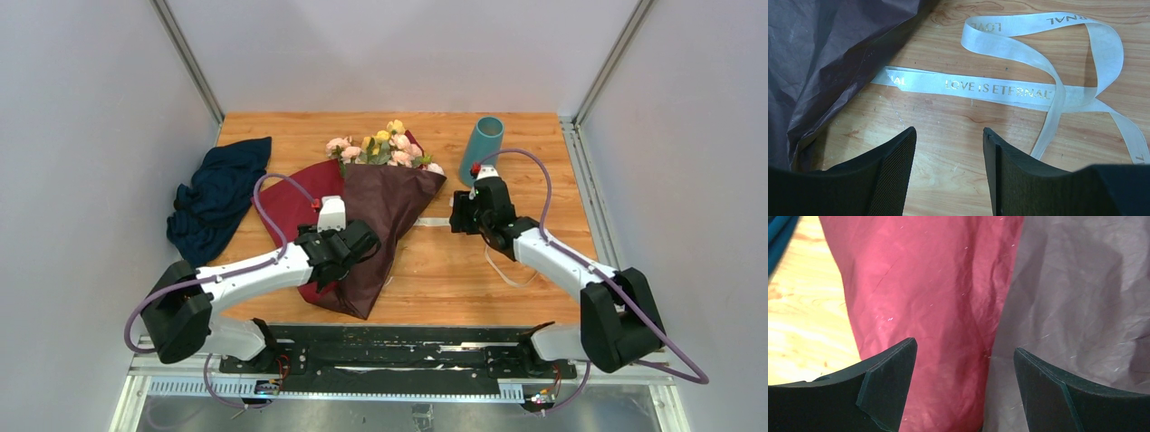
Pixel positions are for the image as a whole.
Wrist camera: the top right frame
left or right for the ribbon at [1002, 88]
Right
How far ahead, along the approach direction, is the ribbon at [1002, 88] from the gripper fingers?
7.3 centimeters
